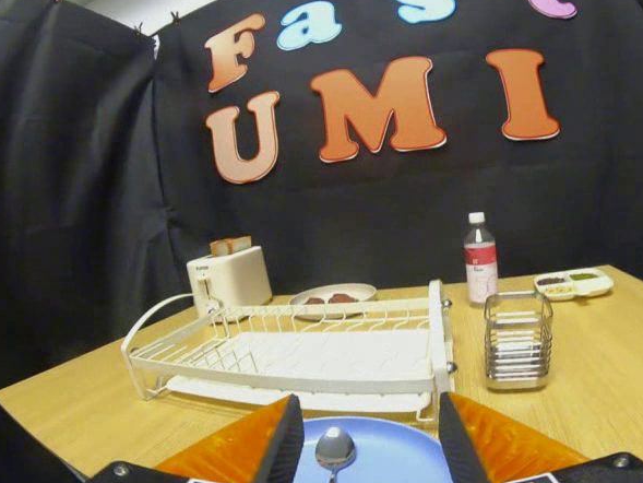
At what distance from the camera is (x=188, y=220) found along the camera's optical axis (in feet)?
3.820

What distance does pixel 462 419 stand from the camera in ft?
0.356

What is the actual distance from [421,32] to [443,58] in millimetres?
120

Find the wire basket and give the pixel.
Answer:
[518,339]

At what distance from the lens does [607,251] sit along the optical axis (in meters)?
0.708

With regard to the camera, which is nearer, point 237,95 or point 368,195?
point 368,195

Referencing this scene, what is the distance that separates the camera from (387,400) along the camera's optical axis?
0.335 metres

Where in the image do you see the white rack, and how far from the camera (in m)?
(301, 353), 0.509 m

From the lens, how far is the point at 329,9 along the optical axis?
898mm

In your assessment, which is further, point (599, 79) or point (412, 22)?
point (412, 22)

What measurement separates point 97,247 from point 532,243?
127.3 centimetres

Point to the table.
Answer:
[640,381]

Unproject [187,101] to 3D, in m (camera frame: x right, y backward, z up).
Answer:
(-0.488, -1.115, 0.565)

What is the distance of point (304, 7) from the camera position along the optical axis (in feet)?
3.038

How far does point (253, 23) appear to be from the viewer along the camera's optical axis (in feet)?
3.265

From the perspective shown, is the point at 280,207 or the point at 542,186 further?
the point at 280,207

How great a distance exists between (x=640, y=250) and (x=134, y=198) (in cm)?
155.1

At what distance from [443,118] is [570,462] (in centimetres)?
91.2

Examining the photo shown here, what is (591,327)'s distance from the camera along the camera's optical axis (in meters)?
0.388

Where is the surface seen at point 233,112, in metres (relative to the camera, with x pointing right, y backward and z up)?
(-0.293, -1.055, 0.472)
